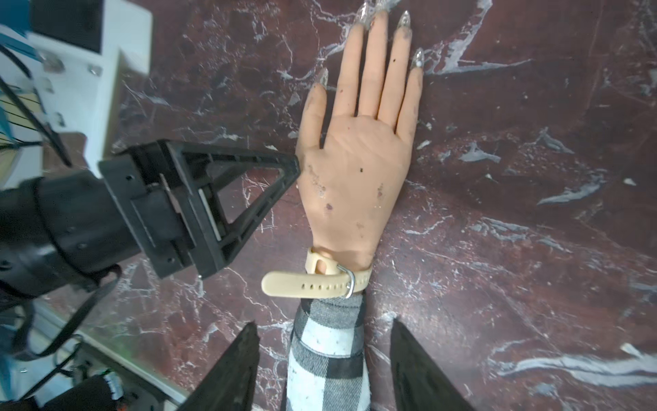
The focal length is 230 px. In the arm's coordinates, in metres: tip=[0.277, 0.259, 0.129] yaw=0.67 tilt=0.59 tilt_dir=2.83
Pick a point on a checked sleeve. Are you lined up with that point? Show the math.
Checked sleeve: pixel (331, 355)
Going straight down, the gripper lands at: (361, 279)
Offset right in the image ≈ -0.018 m
Offset up in the image ≈ -0.047 m
Image right, in the arm's axes = (cos(yaw), sin(yaw)) = (cos(0.67), sin(0.67)) = (0.784, 0.621)
Image up, in the arm's axes = (-sin(yaw), cos(yaw)) = (-0.621, 0.784)
Move = offset right × image right + offset up × image up = -0.018 × (0.784, 0.621) + (-0.047) × (-0.621, 0.784) = (0.015, -0.048) m
New position = tip + move = (0.277, 0.259) + (0.015, -0.048) = (0.292, 0.211) m
Length of the move = √(0.015² + (-0.048)²) = 0.050 m
Lined up (within 0.02 m)? 0.050 ≥ 0.02, so no
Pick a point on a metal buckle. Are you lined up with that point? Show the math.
Metal buckle: pixel (349, 283)
Going straight down, the gripper lands at: (361, 279)
Offset right in the image ≈ -0.006 m
Offset up in the image ≈ -0.001 m
Image right, in the arm's axes = (cos(yaw), sin(yaw)) = (cos(0.67), sin(0.67)) = (0.784, 0.621)
Image up, in the arm's axes = (-sin(yaw), cos(yaw)) = (-0.621, 0.784)
Move = offset right × image right + offset up × image up = -0.006 × (0.784, 0.621) + (-0.001) × (-0.621, 0.784) = (-0.004, -0.005) m
New position = tip + move = (0.277, 0.259) + (-0.004, -0.005) = (0.273, 0.254) m
Length of the move = √((-0.004)² + (-0.005)²) = 0.006 m
Lined up (within 0.02 m)? 0.006 < 0.02, so yes
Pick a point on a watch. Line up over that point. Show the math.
Watch: pixel (317, 283)
Going straight down, the gripper lands at: (361, 279)
Offset right in the image ≈ -0.021 m
Offset up in the image ≈ 0.004 m
Image right, in the arm's axes = (cos(yaw), sin(yaw)) = (cos(0.67), sin(0.67)) = (0.784, 0.621)
Image up, in the arm's axes = (-sin(yaw), cos(yaw)) = (-0.621, 0.784)
Move = offset right × image right + offset up × image up = -0.021 × (0.784, 0.621) + 0.004 × (-0.621, 0.784) = (-0.019, -0.010) m
New position = tip + move = (0.277, 0.259) + (-0.019, -0.010) = (0.258, 0.249) m
Length of the move = √((-0.019)² + (-0.010)²) = 0.021 m
Lined up before moving (within 0.02 m)? 0.021 ≥ 0.02, so no
